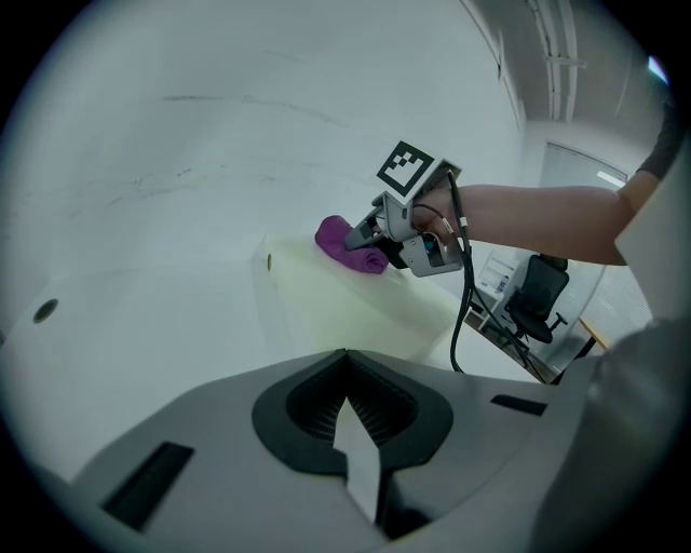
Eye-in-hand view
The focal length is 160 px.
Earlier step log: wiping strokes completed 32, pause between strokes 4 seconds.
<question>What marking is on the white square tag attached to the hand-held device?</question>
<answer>A black-and-white blocky square code</answer>
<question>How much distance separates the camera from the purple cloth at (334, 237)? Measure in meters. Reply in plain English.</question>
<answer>Maybe 0.290 m.</answer>
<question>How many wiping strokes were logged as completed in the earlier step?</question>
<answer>The log recorded 32 completed wiping strokes.</answer>
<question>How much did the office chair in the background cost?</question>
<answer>The photo doesn't show what the chair cost, so I can't tell.</answer>
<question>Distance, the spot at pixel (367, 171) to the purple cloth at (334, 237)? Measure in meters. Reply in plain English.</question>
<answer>roughly 0.216 m</answer>
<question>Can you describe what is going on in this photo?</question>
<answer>A person's arm reaches in from the right, working a hand-held gripper that holds a rolled purple cloth against a pale yellowish surface. Large white surfaces with some dark scuffs fill the left and upper part of the view. An office chair stands in the background on the right, and part of another gripper fills the bottom.</answer>
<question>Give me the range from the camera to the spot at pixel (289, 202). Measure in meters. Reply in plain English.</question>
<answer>The camera is 0.311 m from the spot at pixel (289, 202).</answer>
